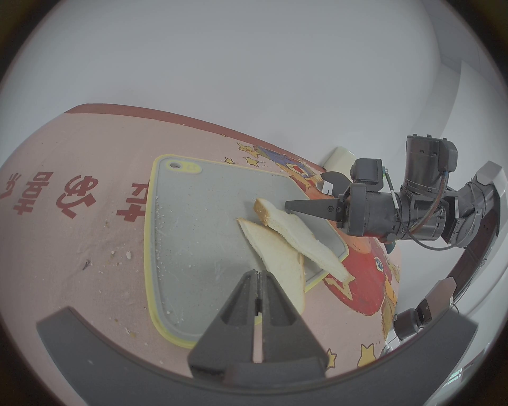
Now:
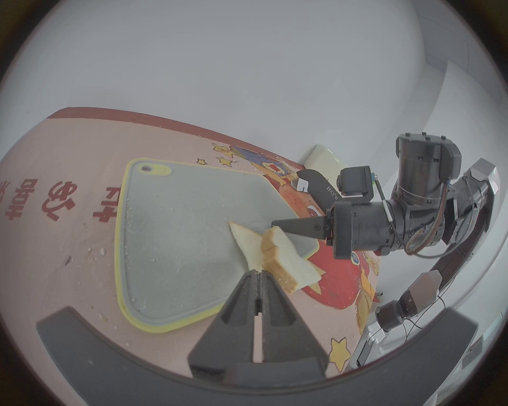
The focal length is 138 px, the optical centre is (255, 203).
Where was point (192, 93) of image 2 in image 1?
[215, 92]
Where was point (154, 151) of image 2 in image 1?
[181, 149]
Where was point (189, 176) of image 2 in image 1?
[220, 175]
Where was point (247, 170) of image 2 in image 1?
[273, 170]
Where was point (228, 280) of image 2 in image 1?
hidden
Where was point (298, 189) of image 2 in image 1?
[323, 192]
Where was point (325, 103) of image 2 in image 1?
[346, 104]
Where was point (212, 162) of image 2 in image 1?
[239, 161]
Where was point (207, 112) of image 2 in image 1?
[230, 111]
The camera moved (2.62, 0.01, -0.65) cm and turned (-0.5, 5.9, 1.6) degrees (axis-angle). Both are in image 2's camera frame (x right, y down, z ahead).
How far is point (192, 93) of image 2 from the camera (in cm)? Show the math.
In image 1: (215, 92)
Lens distortion: too large to triangulate
Depth by eye ≈ 31.4 cm
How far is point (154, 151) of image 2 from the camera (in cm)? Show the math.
In image 1: (181, 149)
Lens distortion: too large to triangulate
Depth by eye ≈ 18.9 cm
